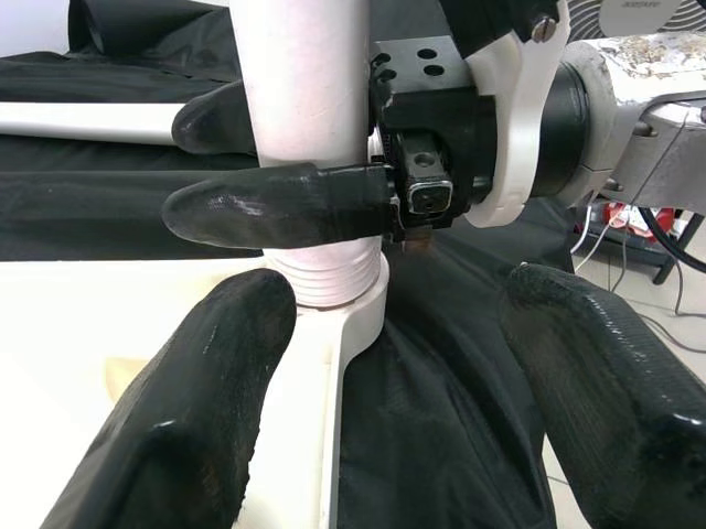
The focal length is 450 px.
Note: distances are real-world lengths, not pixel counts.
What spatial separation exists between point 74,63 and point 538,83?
1.512 feet

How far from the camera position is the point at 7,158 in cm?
30.0

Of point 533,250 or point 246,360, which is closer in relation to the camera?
point 246,360

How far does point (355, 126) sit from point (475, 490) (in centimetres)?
13.1

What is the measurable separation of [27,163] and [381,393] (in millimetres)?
282

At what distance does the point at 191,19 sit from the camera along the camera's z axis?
18.72 inches

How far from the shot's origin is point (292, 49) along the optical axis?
4.85 inches

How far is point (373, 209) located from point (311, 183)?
2.0 centimetres

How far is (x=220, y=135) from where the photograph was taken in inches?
7.03

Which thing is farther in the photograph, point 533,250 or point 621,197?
point 533,250

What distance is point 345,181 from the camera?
13.0cm

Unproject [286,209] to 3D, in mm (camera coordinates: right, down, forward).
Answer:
(-21, -14, 127)

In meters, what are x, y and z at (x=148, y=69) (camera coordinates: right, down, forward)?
(-0.202, -0.181, 0.427)

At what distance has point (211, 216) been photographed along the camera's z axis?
13.0cm

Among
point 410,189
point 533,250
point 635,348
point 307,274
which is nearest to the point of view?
point 635,348

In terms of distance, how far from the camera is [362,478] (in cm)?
15.7

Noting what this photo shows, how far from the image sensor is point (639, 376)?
0.060 metres

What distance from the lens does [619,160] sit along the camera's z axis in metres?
0.144

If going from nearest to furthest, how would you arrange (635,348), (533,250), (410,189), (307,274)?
1. (635,348)
2. (410,189)
3. (307,274)
4. (533,250)

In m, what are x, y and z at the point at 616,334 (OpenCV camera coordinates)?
(0.037, 0.011, 0.065)

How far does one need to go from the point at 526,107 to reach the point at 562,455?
8.8 cm

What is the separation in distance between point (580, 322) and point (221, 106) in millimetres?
150
